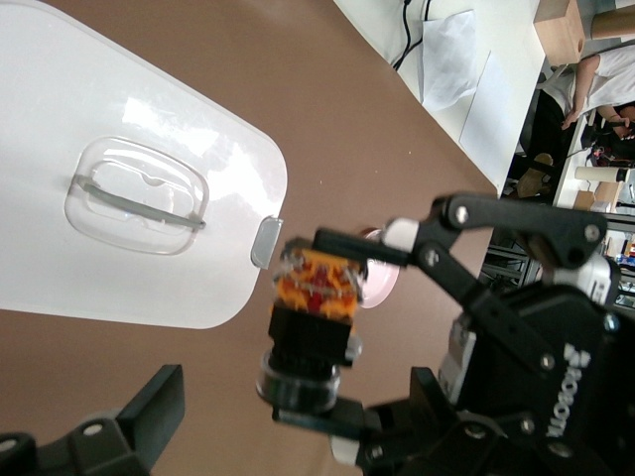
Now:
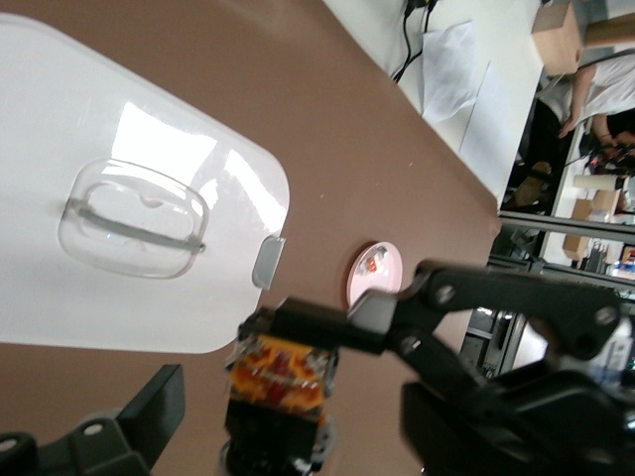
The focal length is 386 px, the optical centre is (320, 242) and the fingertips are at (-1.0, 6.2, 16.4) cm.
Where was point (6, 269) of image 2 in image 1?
[15, 240]
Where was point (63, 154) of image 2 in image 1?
[69, 131]
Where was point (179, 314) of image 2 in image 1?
[180, 290]
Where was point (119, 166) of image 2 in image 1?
[123, 144]
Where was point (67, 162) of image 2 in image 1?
[73, 139]
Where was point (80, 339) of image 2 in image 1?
[85, 310]
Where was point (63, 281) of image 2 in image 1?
[68, 253]
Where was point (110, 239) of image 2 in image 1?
[114, 215]
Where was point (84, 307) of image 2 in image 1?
[89, 280]
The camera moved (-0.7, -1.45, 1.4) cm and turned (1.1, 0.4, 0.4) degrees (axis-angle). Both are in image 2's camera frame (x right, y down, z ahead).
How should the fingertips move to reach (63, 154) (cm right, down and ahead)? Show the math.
Same point in image 1: (69, 131)
Lens distortion: small
Without the rotation = (69, 131) rotated by (-1.1, -0.4, -0.4) degrees = (66, 140)
Shift in y = 140 − 154 = -14 px
Pixels from centre = 140 − 242 = -102 px
Depth = (focal length × move down − pixels from centre × move ahead) ÷ shift = (386 × (-1.45) − (-102) × 1.4) ÷ (-14) = (-559.7 − (-142.8)) ÷ (-14) = -416.9 ÷ (-14) = 29.8 cm
Right of the camera ≈ -20.1 cm
Down from the camera ≈ -6.9 cm
From the fingertips = (right, down, depth) − fingertips = (-20.1, -6.9, 29.8) − (-1.0, 6.2, 16.4) = (-19.1, -13.1, 13.4) cm
If I closed now, would that point be between the fingertips? no
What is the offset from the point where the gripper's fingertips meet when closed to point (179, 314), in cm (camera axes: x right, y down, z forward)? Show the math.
Same point in image 1: (180, 290)
Lens distortion: small, but the parallax is too slight for a reliable depth
Estimated depth ≈ 39.0 cm
Right of the camera ≈ -14.4 cm
Down from the camera ≈ 7.4 cm
From the fingertips = (right, down, depth) − fingertips = (-14.4, 7.4, 39.0) − (-1.0, 6.2, 16.4) = (-13.4, 1.2, 22.6) cm
If I closed now, would that point be between the fingertips? no
